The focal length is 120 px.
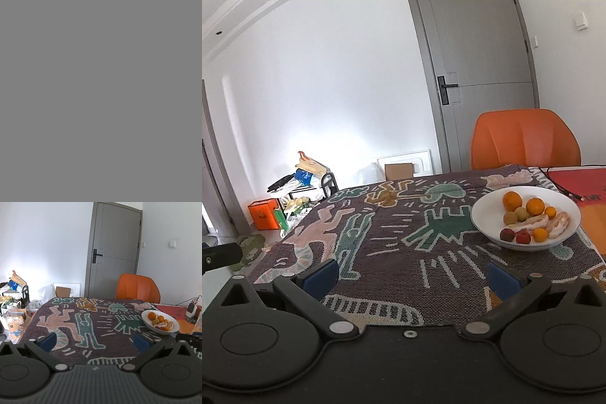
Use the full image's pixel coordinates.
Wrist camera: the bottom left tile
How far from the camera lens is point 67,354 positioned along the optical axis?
0.980 feet

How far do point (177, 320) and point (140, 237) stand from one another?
5.644 ft

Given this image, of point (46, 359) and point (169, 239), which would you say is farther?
point (169, 239)

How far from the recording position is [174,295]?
44.24 inches

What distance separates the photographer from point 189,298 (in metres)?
0.893

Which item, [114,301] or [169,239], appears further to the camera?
[169,239]

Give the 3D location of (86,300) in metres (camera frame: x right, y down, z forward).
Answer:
(-0.088, -0.018, 0.701)

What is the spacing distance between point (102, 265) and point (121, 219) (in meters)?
0.923

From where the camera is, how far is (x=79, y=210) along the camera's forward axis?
1399 millimetres

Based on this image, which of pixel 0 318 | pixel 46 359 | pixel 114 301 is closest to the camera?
pixel 46 359

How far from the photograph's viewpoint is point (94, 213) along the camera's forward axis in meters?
1.465

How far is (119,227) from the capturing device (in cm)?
163.7

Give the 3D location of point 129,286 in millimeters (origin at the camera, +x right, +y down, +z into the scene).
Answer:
(259, -152, 1035)

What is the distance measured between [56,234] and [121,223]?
1.102 metres

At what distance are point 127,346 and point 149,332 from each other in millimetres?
151

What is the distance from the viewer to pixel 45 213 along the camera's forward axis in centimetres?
130.0

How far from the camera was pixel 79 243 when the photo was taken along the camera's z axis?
5.366ft
